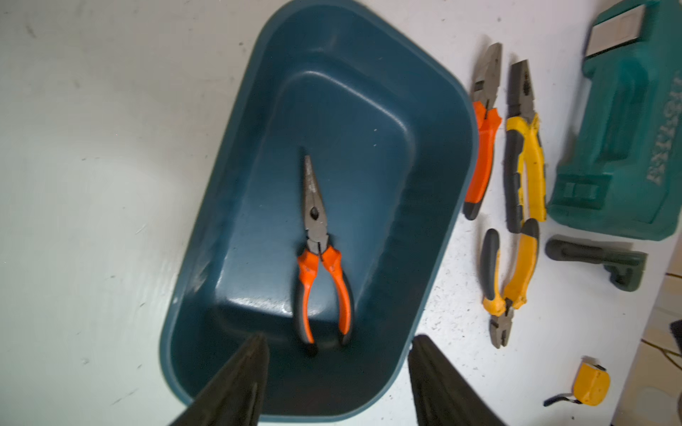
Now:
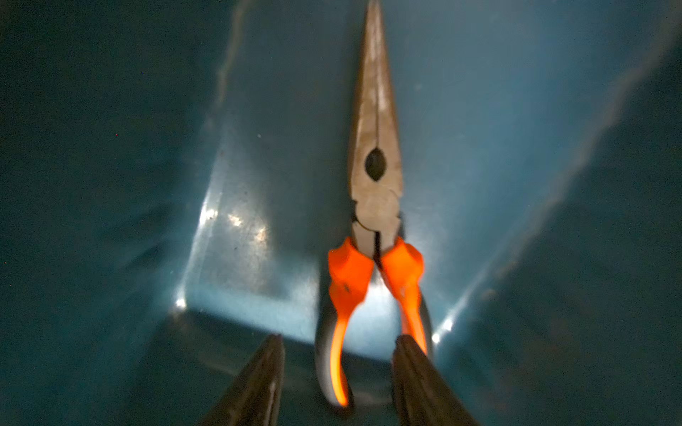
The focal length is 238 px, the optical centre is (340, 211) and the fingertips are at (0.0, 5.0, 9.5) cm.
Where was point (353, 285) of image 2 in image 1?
[310, 269]
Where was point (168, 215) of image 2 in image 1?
[218, 247]
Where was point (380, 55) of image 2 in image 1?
[311, 172]
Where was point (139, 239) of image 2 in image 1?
[209, 259]
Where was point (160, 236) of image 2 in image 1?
[213, 258]
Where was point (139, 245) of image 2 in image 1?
[206, 262]
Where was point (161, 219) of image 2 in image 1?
[215, 249]
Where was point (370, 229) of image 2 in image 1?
[315, 241]
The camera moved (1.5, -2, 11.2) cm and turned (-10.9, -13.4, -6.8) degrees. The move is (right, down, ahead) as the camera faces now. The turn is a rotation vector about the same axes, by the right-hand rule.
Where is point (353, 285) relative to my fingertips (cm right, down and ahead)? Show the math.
Same point in image 1: (310, 269)
Lens distortion: small
Corrected for the turn = (310, 269) rotated by (10.9, 13.4, 6.8) degrees = (362, 222)
Disparity in y = 222 - 285 = -63 px
Pixels from centre = 222 - 211 = 11 px
Depth = (focal length * move down - pixels from centre * move ahead) / disparity = (238 * (-2) - 11 * 11.2) / (-63) = (-476 - 123.2) / (-63) = -599.2 / (-63) = 9.5 cm
Right of the camera: about 0.5 cm
Down from the camera: about 2.8 cm
From the fingertips = (right, down, depth) - fingertips = (0.5, 2.8, 9.5) - (0.0, 5.0, 9.5) = (0.5, -2.2, 0.0) cm
Would the fingertips close on that exact spot? no
